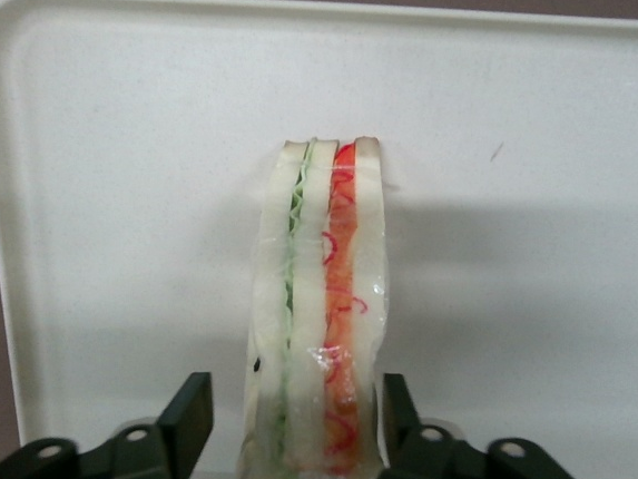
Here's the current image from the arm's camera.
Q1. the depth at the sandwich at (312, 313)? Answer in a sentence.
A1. The estimated depth of the sandwich at (312, 313) from the camera is 14.5 cm.

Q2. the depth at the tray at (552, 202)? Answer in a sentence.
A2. The estimated depth of the tray at (552, 202) from the camera is 21.0 cm.

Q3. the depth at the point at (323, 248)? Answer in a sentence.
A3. The estimated depth of the point at (323, 248) from the camera is 15.6 cm.

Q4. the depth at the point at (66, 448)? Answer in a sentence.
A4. The estimated depth of the point at (66, 448) from the camera is 10.6 cm.

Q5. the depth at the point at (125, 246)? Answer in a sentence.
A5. The estimated depth of the point at (125, 246) from the camera is 22.2 cm.

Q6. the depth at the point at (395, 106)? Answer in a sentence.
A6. The estimated depth of the point at (395, 106) from the camera is 20.4 cm.

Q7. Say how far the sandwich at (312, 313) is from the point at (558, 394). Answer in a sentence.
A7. The estimated distance from the point at (558, 394) to the sandwich at (312, 313) is 17.0 cm.

